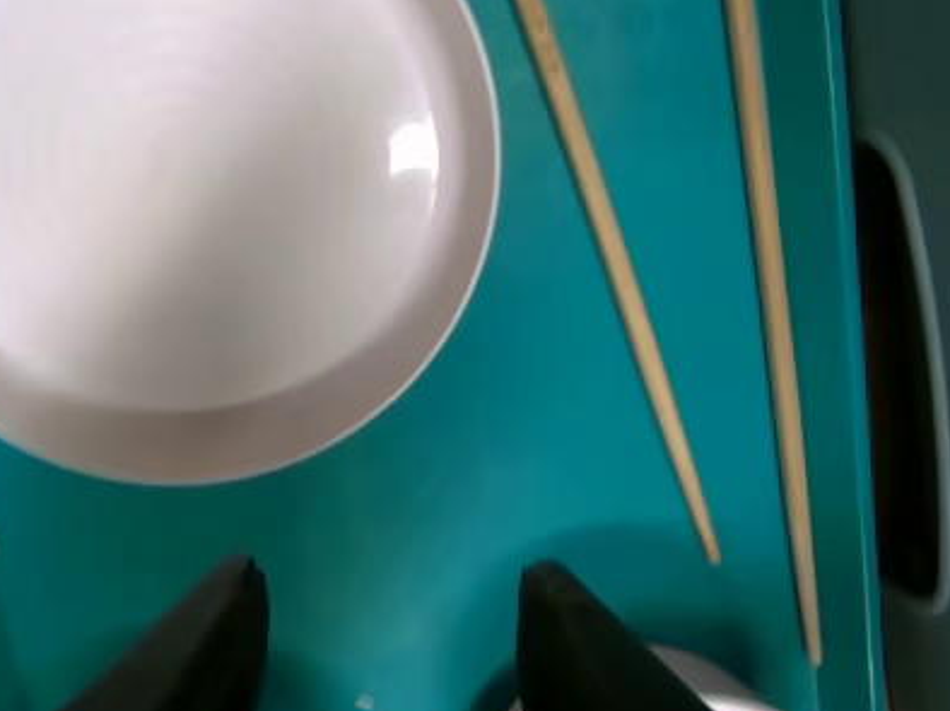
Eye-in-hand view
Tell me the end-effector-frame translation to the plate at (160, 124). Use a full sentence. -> The fingertips will meet the plate at (160, 124) after a gripper-frame move of 69 millimetres to the left, 21 millimetres up and 163 millimetres forward.
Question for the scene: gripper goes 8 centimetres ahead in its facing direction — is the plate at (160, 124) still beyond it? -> Yes.
